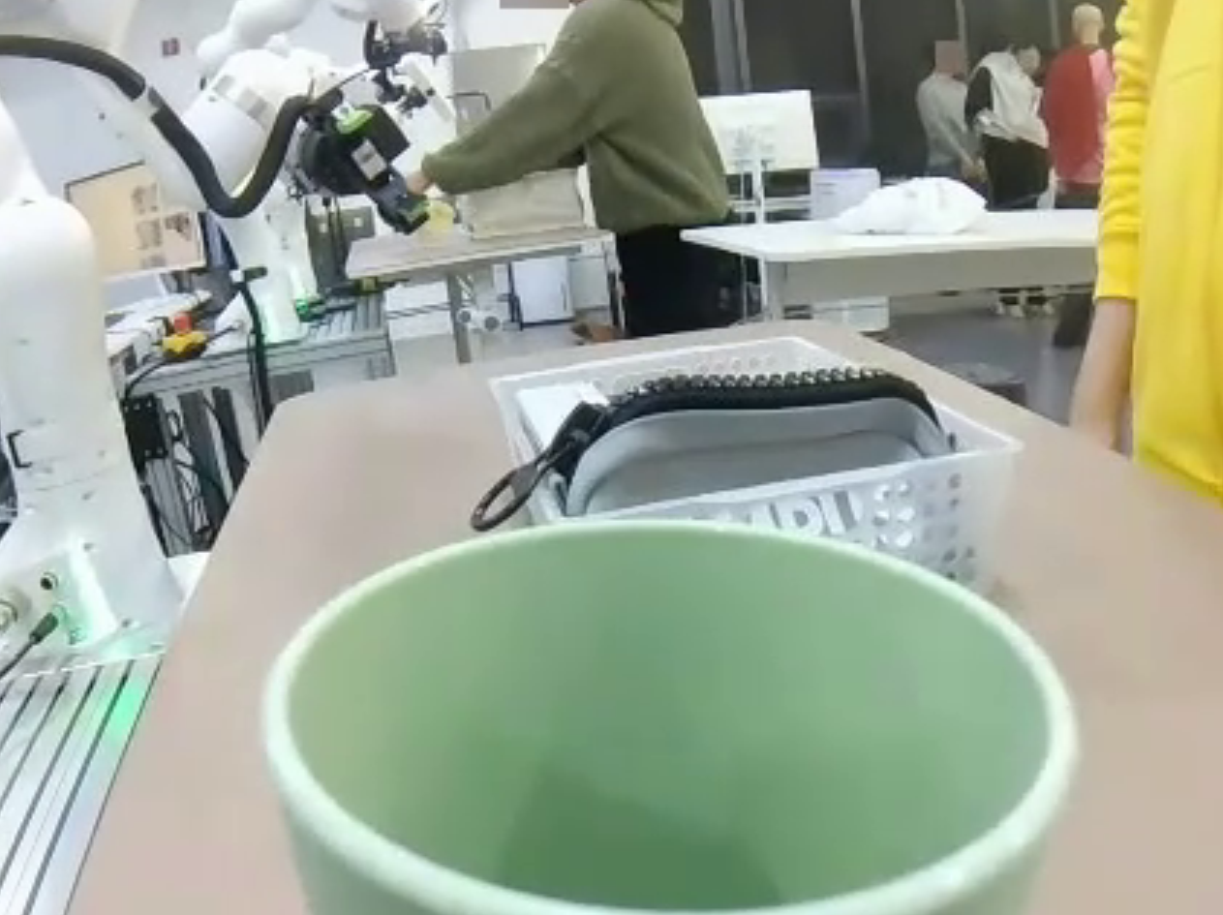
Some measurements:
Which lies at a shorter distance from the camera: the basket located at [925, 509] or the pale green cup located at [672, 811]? the pale green cup
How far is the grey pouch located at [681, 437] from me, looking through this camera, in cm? around 45.2 cm
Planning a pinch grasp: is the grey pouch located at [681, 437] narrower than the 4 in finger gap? yes
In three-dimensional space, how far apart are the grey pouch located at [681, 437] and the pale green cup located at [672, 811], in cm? around 32.5 cm
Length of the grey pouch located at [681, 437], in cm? around 18.7 cm
